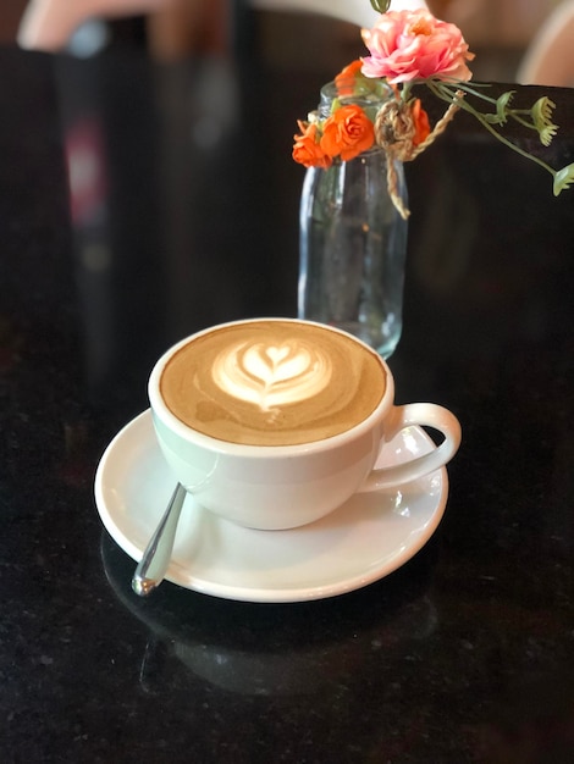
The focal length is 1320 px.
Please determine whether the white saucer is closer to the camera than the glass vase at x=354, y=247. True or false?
True
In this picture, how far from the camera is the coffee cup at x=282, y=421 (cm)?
54
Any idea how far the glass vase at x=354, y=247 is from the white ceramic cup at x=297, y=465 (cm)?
21
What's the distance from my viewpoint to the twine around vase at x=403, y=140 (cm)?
61
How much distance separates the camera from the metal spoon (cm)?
53
